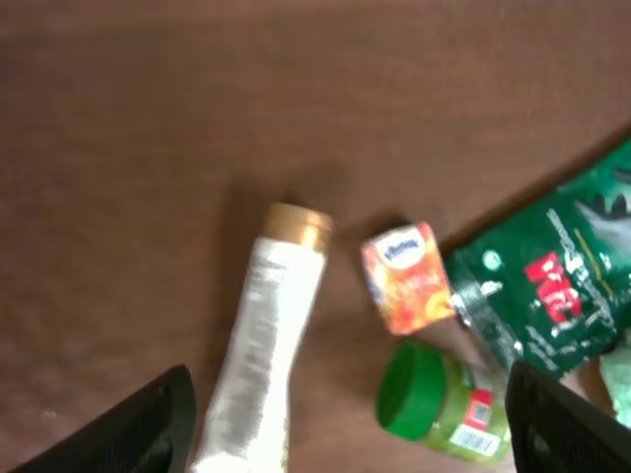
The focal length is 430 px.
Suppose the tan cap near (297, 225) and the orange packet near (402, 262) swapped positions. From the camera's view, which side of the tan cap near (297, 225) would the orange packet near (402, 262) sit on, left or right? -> left
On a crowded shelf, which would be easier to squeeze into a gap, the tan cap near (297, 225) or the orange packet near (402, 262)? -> the tan cap
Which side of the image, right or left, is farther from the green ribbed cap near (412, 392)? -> left
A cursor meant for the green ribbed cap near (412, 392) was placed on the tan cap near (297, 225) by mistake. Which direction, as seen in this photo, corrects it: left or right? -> right
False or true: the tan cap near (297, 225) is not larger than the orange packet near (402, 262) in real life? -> true
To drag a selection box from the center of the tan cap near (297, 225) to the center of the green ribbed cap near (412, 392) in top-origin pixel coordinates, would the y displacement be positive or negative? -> positive
